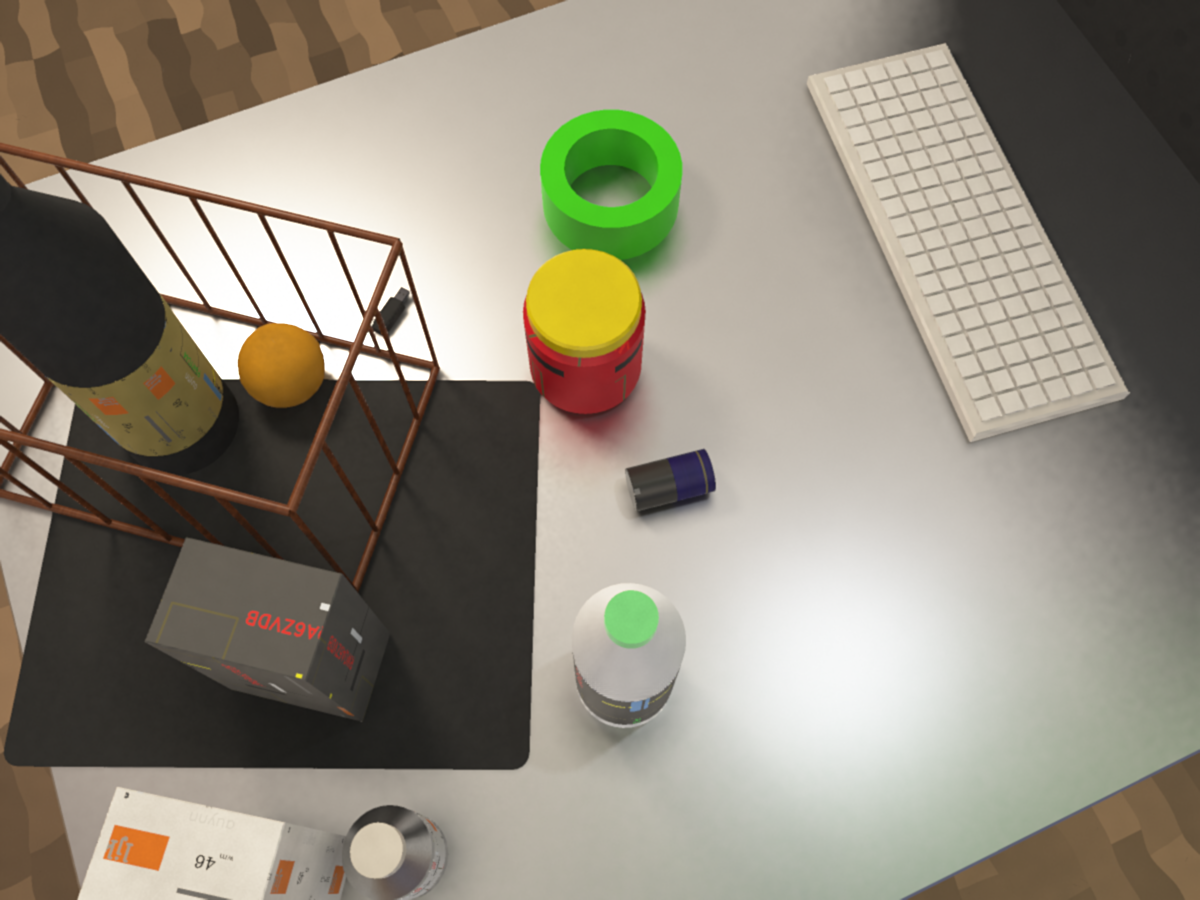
Taking the bottle seen at x=394, y=854 as the reference, the ball seen at x=281, y=365 is farther away by 0.17 m.
The surface at x=141, y=473 has a depth from the camera of 0.63 m.
The distance from the camera to the battery seen at x=670, y=479 comes out to 0.79 m.
The distance between the lens and the surface at x=191, y=364 is 0.75 m.
In this image, the depth of the surface at x=223, y=353 is roughly 0.87 m.
Of the surface at x=871, y=137 and the surface at x=607, y=656, nearest the camera position is the surface at x=607, y=656.
The camera depth at the surface at x=435, y=400 is 0.85 m.
